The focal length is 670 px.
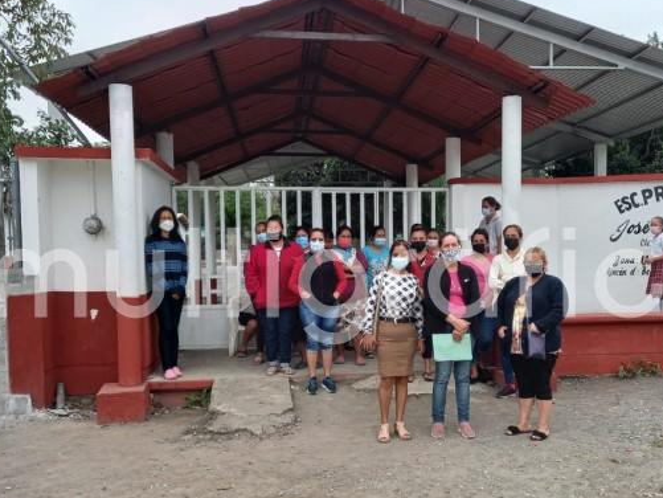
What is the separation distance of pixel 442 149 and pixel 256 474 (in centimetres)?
669

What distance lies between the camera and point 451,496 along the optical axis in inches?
167

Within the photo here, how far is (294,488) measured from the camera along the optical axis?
4.51 meters

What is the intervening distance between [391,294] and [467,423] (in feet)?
4.10

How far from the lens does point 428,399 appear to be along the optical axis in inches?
263

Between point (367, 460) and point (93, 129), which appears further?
point (93, 129)

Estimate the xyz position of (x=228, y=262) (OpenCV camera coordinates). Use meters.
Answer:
(-1.28, 0.18, 8.49)

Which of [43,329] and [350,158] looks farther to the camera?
[350,158]

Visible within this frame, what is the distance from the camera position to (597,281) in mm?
7870

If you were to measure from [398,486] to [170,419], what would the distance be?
2.78 meters

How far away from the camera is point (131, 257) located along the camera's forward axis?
641cm

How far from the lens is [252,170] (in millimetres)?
15641

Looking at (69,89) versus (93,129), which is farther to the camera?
(93,129)

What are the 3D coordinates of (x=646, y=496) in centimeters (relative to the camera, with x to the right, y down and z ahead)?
(203, 159, 414)

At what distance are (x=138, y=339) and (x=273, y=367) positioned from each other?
141cm

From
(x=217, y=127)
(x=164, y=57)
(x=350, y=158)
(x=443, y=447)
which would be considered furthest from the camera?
(x=350, y=158)

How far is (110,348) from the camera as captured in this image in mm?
6995

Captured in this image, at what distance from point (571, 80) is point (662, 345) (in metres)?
5.87

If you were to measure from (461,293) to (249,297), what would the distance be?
3.14 m

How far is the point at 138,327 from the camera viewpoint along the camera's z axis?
6491 mm

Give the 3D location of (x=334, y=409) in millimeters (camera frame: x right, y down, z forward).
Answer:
(26, 1521, 6290)

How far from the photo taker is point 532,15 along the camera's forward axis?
34.5ft

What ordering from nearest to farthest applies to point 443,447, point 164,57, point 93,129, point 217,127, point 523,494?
point 523,494, point 443,447, point 164,57, point 93,129, point 217,127
